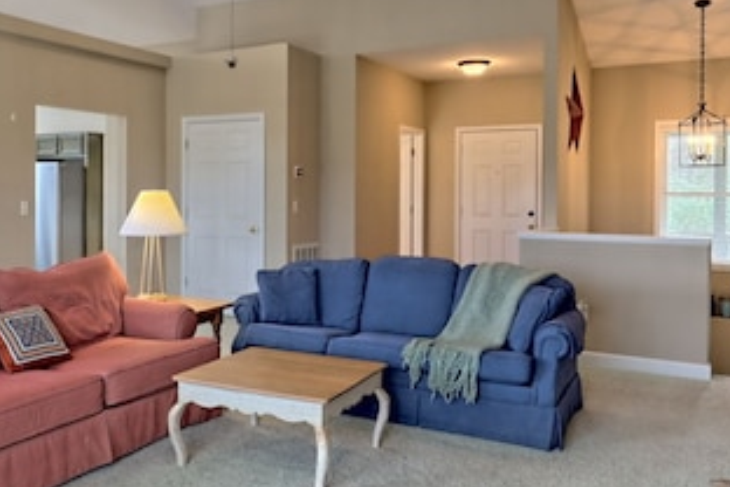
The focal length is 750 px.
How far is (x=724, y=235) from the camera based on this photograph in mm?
8549

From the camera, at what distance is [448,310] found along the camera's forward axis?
458 cm

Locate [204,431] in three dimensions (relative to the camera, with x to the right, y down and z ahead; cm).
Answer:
(-85, 98, 395)

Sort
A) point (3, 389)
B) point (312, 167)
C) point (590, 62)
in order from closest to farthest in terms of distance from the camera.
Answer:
1. point (3, 389)
2. point (312, 167)
3. point (590, 62)

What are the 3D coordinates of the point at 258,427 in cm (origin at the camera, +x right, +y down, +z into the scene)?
(-58, 97, 407)

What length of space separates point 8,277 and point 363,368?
1.87 metres

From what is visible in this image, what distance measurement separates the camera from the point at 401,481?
11.3 feet

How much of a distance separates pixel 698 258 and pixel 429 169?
13.4 feet

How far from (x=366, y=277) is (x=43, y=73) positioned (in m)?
3.27

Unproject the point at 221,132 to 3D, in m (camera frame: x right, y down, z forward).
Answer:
(-1.40, -1.08, 7.09)

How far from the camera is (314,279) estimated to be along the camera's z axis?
4831mm

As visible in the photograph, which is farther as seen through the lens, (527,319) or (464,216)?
(464,216)

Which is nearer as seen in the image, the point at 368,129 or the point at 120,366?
the point at 120,366

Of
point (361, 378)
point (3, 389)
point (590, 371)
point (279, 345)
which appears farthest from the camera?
point (590, 371)

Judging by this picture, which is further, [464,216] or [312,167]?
[464,216]

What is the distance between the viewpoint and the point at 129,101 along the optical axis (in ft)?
22.6

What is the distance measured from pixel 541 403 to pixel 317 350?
1251mm

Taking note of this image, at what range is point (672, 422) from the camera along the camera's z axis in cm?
452

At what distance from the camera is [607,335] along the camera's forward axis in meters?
5.82

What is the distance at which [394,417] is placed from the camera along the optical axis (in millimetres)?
4267

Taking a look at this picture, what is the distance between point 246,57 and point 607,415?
4.29m

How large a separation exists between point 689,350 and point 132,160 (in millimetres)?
4899

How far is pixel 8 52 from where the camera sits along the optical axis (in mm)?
5471
